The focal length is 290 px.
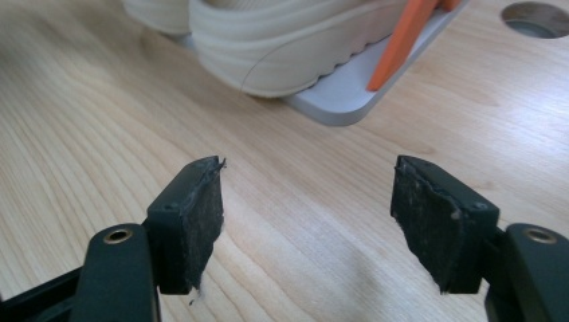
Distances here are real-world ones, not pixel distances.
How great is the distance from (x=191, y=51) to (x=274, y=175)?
0.464ft

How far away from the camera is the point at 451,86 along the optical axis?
195 millimetres

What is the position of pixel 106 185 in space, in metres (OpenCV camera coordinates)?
(-0.106, 0.015, 0.174)

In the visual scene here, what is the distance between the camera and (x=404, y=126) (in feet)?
0.589

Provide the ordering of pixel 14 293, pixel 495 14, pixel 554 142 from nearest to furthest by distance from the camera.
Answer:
pixel 14 293 < pixel 554 142 < pixel 495 14

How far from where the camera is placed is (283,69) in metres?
0.164

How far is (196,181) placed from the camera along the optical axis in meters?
0.080

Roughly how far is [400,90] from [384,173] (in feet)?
0.222

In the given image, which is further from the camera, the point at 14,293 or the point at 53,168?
the point at 53,168

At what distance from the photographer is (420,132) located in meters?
0.176

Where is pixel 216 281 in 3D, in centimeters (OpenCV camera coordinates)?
(-3.2, 5.7, 13.9)

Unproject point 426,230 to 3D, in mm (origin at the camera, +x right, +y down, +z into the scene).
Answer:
(41, 20, 83)

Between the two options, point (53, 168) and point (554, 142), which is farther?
point (53, 168)

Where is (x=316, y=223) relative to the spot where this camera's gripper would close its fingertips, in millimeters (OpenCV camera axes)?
(8, 26, 38)

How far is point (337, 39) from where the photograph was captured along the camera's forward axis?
0.172 m

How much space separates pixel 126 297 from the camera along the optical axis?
49mm

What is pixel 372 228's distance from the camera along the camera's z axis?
0.146m

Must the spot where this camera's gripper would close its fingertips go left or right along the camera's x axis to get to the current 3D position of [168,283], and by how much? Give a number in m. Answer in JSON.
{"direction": "left", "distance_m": 0.037}

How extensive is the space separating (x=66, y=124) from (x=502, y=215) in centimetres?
27.6

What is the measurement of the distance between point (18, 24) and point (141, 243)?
0.359 metres

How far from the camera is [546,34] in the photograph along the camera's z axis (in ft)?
0.755

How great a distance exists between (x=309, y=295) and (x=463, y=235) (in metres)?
0.083

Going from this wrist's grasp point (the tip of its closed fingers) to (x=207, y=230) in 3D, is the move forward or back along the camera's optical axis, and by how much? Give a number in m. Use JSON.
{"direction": "back", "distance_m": 0.030}

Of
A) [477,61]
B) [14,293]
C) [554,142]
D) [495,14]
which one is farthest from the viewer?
[495,14]

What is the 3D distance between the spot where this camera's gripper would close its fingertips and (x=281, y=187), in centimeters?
5.3

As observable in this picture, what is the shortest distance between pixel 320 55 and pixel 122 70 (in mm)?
165

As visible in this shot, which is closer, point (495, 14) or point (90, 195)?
point (90, 195)
